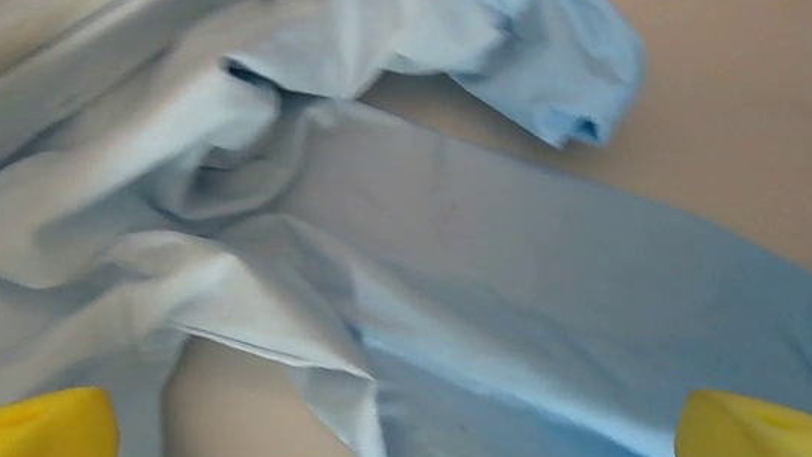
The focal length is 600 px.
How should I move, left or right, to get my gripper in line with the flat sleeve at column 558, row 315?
right
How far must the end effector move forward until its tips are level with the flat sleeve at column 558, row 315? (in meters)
0.154 meters
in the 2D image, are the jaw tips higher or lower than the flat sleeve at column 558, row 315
lower
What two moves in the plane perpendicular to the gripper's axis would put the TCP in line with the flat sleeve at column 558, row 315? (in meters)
0.075 meters to the right, 0.095 meters down
